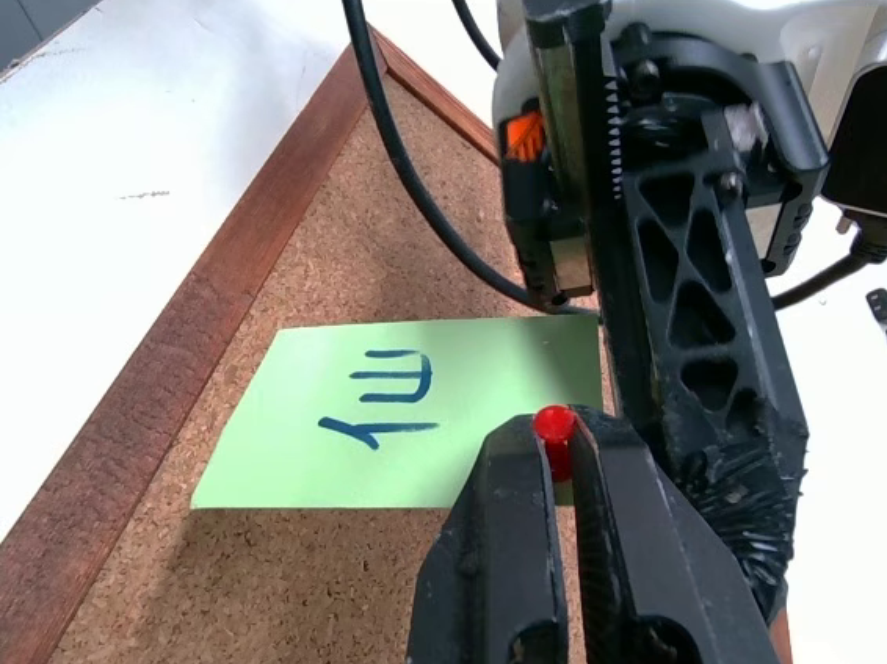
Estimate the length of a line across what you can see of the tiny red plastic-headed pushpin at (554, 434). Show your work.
True size ~ 1.1 cm
Opposite edges: (554, 406), (554, 481)
Apparent size = 481 - 406 = 75 px
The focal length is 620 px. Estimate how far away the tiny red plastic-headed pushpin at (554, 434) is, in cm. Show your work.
Depth = focal length * true size / apparent size = 620 * 1.1 / 75 = 9.1 cm
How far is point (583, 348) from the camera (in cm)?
13.5
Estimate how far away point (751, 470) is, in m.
0.090
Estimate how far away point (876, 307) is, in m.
0.654
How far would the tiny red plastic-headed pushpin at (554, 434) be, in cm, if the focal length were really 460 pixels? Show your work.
Depth = focal length * true size / apparent size = 460 * 1.1 / 75 = 6.7 cm
